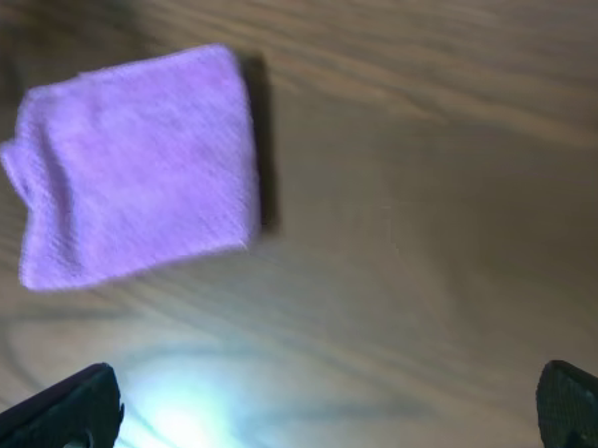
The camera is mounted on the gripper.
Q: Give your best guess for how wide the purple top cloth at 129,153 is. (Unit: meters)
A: 0.15 m
